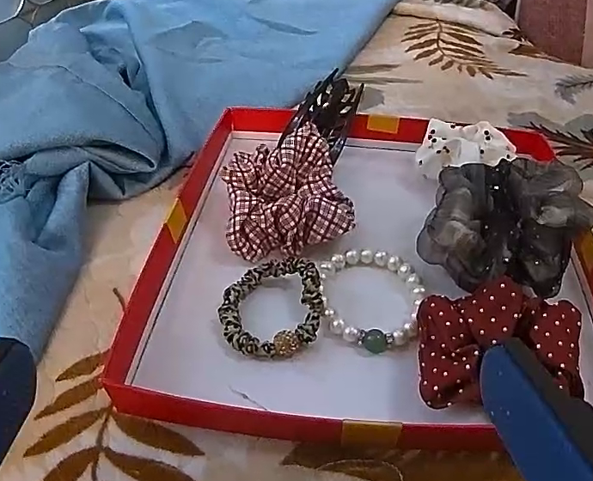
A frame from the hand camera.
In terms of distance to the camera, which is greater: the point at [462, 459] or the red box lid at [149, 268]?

The red box lid at [149, 268].

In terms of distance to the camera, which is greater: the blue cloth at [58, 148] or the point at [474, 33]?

The point at [474, 33].

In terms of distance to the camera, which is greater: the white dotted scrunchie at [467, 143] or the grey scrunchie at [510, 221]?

The white dotted scrunchie.

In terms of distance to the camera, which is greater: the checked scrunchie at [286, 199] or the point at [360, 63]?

The point at [360, 63].

